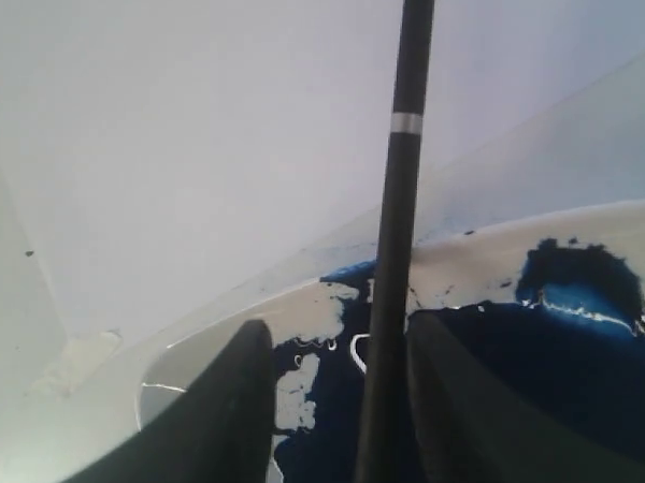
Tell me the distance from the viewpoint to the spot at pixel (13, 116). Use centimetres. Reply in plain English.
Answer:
The distance from the camera to the spot at pixel (13, 116) is 29.1 cm.
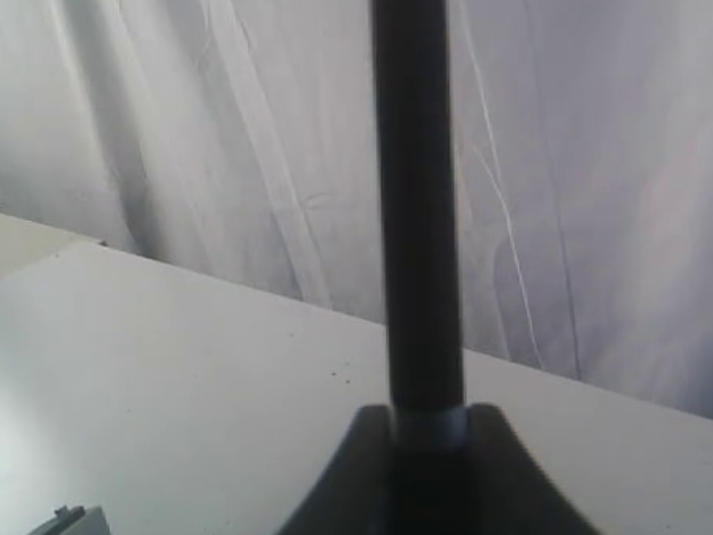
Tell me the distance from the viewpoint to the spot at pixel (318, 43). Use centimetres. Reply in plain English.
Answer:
The distance from the camera to the spot at pixel (318, 43) is 77.5 cm.
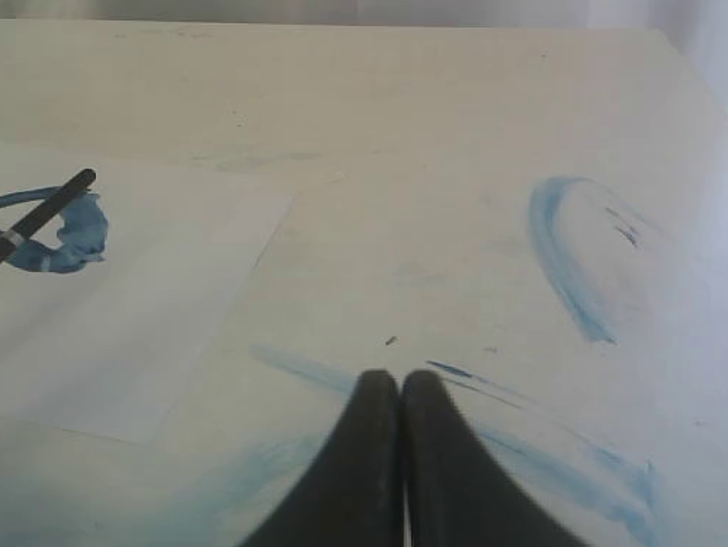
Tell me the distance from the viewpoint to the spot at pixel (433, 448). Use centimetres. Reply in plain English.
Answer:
The distance from the camera to the spot at pixel (433, 448) is 9.1 cm.
